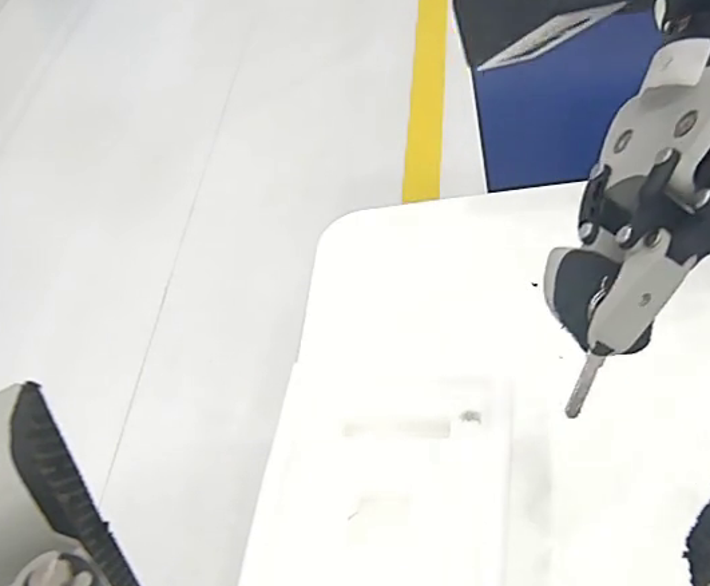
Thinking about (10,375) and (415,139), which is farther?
(415,139)

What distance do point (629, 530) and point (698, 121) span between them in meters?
0.32

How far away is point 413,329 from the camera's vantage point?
641mm

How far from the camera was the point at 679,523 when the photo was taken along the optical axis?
443 millimetres

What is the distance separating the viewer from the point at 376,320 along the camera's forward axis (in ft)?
2.17

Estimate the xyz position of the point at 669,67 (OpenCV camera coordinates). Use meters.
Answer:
(0.131, -0.094, 0.274)

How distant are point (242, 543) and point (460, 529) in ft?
2.79

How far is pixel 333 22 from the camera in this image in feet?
7.82

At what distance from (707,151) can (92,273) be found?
5.934 ft

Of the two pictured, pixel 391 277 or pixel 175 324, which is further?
pixel 175 324

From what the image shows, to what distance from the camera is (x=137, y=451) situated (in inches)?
55.39

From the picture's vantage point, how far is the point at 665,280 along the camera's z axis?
26.2 centimetres

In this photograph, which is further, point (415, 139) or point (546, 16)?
point (415, 139)

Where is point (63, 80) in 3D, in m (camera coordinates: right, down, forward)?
(-1.106, -0.797, 2.654)

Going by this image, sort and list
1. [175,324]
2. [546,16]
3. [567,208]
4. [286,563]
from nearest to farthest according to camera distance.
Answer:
[546,16], [286,563], [567,208], [175,324]

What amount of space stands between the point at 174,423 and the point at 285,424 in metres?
0.95

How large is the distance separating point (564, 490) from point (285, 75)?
198.8 centimetres

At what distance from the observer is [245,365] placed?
1481 mm

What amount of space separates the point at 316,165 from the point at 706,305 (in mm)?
1442

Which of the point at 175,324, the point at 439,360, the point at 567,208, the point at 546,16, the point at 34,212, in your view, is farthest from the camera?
the point at 34,212

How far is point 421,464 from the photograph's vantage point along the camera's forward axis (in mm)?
505

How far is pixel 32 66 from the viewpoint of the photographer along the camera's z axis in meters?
2.82

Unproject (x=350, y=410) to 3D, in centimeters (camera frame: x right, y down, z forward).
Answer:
(-0.4, 10.2, 56.0)
